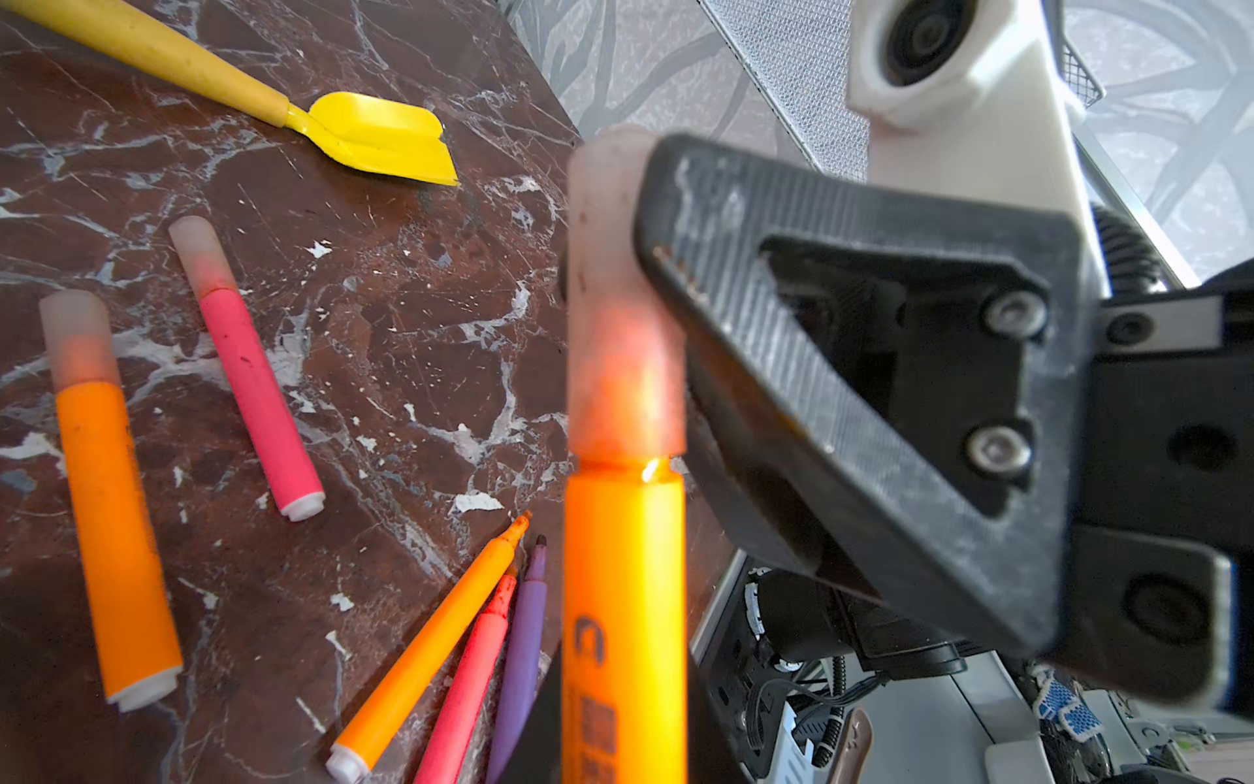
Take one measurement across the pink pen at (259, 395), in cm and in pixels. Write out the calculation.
Actual size: about 13.7 cm
Edges: (189, 216), (308, 517)
Size in pixels = sqrt((308 - 189)^2 + (517 - 216)^2) = 324 px
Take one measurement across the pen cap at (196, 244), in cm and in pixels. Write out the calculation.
Actual size: about 3.6 cm
Edges: (185, 216), (215, 290)
Size in pixels = sqrt((215 - 185)^2 + (290 - 216)^2) = 80 px
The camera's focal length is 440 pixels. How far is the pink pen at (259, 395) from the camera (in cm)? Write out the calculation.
Depth = focal length * actual size / size in pixels = 440 * 13.7 / 324 = 18.6 cm
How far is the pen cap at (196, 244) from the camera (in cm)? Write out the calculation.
Depth = focal length * actual size / size in pixels = 440 * 3.6 / 80 = 19.8 cm
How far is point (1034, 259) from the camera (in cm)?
6.9
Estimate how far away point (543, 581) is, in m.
0.233
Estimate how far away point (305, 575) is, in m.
0.176
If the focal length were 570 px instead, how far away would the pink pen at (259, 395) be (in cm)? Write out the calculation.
Depth = focal length * actual size / size in pixels = 570 * 13.7 / 324 = 24.1 cm
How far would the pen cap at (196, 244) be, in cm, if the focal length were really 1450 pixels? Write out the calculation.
Depth = focal length * actual size / size in pixels = 1450 * 3.6 / 80 = 65.2 cm
